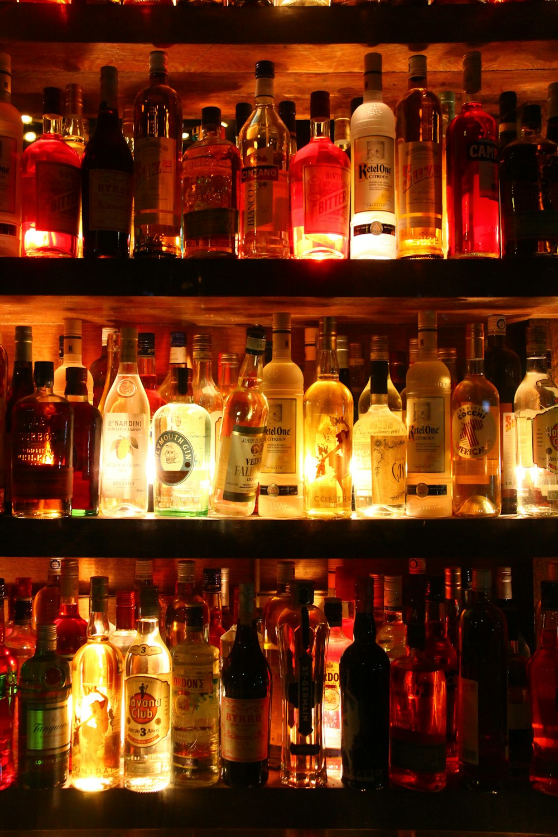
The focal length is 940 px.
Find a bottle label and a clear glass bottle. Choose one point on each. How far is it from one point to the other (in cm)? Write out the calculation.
Bottle label: pixel (419, 185), depth ≈ 139.6 cm
Clear glass bottle: pixel (97, 700), depth ≈ 141.0 cm
Difference across the image ≈ 90.7 cm
Depth difference = 141.0 - 139.6 = 1.4 cm
Distance = √(difference across the image² + depth difference²) = √(90.7² + 1.4²) = 90.7 cm
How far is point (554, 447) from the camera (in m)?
1.43
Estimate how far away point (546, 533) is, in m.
1.33
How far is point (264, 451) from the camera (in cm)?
141.3
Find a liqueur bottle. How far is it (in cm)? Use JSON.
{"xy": [482, 689], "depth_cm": 139.6}
